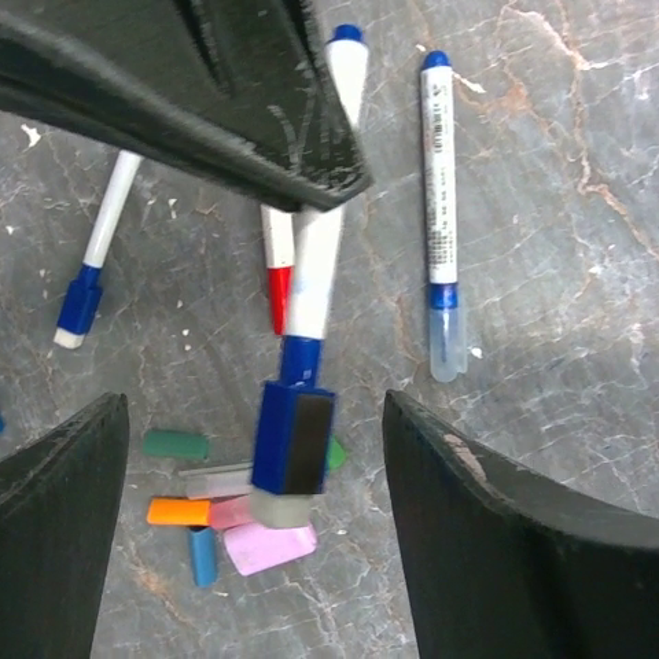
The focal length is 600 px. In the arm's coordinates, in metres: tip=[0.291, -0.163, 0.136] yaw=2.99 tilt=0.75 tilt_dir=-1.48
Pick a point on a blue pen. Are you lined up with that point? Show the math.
Blue pen: at (444, 315)
Where the gripper would land if lowered vertically: (318, 327)
Offset right in the picture ~ 0.055 m
Offset up in the picture ~ 0.007 m
Picture right, in the arm's axes = (cos(yaw), sin(yaw)) = (cos(2.99), sin(2.99)) = (-0.989, 0.151)
Picture up, in the arm's axes = (-sin(yaw), cos(yaw)) = (-0.151, -0.989)
Move = offset right * picture right + offset up * picture up = 0.055 * (-0.989, 0.151) + 0.007 * (-0.151, -0.989) = (-0.055, 0.001) m
Target = tip + move = (0.291, -0.163) + (-0.055, 0.001) = (0.236, -0.162) m
Distance to move = sqrt((-0.055)**2 + 0.001**2) = 0.055 m
Lined up (within 0.02 m)? 0.055 >= 0.02, so no
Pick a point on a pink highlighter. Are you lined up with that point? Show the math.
Pink highlighter: at (262, 548)
Where the gripper would land if lowered vertically: (318, 327)
Offset right in the picture ~ -0.023 m
Offset up in the picture ~ -0.102 m
Picture right, in the arm's axes = (cos(yaw), sin(yaw)) = (cos(2.99), sin(2.99)) = (-0.989, 0.151)
Picture up, in the arm's axes = (-sin(yaw), cos(yaw)) = (-0.151, -0.989)
Move = offset right * picture right + offset up * picture up = -0.023 * (-0.989, 0.151) + (-0.102) * (-0.151, -0.989) = (0.038, 0.097) m
Target = tip + move = (0.291, -0.163) + (0.038, 0.097) = (0.329, -0.066) m
Distance to move = sqrt(0.038**2 + 0.097**2) = 0.104 m
Lined up (within 0.02 m)? 0.104 >= 0.02, so no
